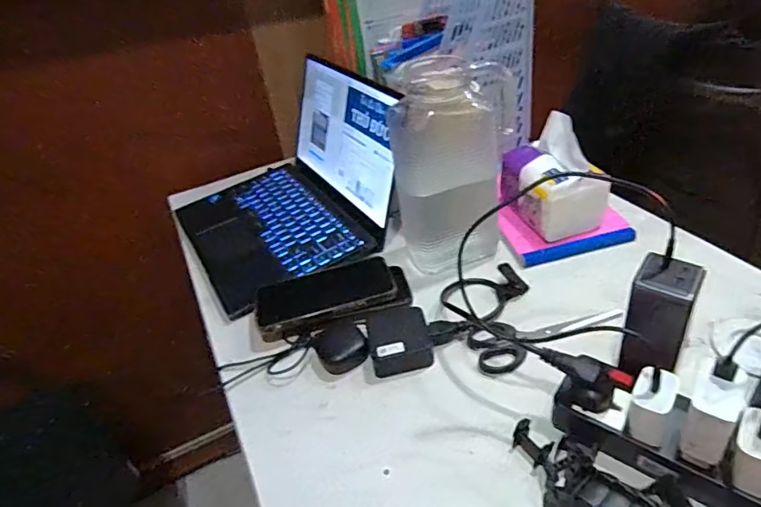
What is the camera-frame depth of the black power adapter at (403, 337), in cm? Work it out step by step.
Edges: (391, 307), (406, 373)
Physical size across the line of sight ~ 7.1 cm
Size in the image = sqrt((406 - 391)**2 + (373 - 307)**2) = 68 px
Focal length ~ 500 px
Distance from the camera = focal length * physical size / size in the image = 500 * 7.1 / 68 = 52.2 cm
